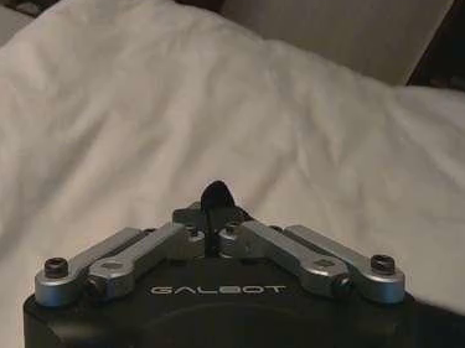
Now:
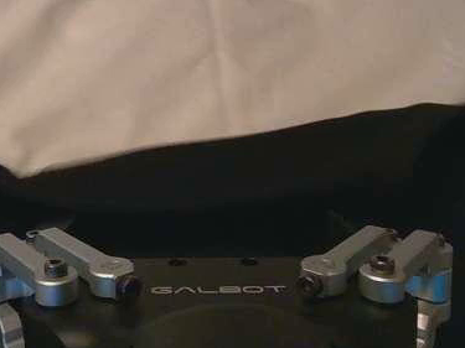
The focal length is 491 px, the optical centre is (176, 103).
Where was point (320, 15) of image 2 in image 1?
[397, 257]
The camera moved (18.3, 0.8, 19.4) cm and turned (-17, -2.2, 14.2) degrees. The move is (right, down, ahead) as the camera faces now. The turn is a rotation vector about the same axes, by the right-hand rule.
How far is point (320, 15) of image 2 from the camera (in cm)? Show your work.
In image 1: (397, 257)
Lens distortion: small
Without the rotation = (397, 257) rotated by (17, 2.2, -14.2) degrees = (426, 50)
Disparity in x = 426 - 320 = 106 px
Pixels from centre = 426 - 176 = 250 px
Depth = (focal length · move right - pixels from centre · move ahead) / disparity = (491 · 18.3 - 250 · 19.4) / 106 = (8985.3 - 4850) / 106 = 4135.3 / 106 = 39.0 cm
